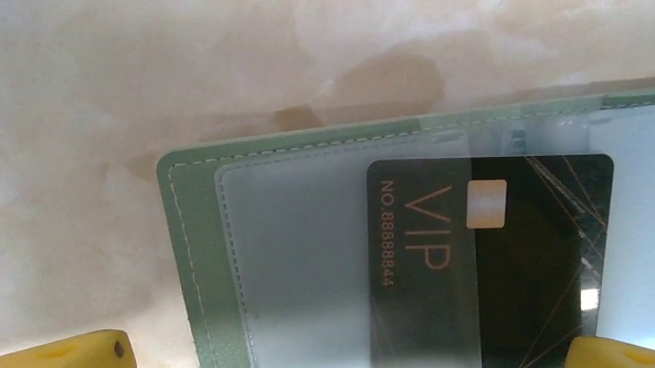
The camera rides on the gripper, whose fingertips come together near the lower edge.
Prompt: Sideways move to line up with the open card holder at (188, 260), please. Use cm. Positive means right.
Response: -4

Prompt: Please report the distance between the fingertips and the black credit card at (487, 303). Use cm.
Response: 3

